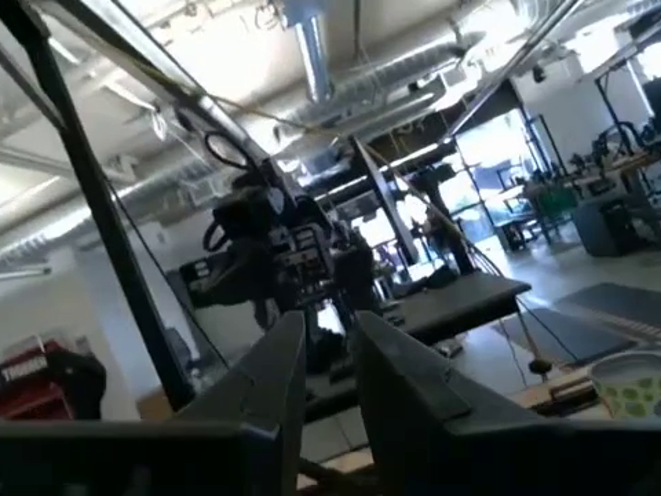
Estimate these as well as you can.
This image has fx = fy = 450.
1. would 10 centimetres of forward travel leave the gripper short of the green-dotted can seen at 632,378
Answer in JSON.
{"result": true}
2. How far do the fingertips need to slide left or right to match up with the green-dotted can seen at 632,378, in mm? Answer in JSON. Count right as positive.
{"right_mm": 289}
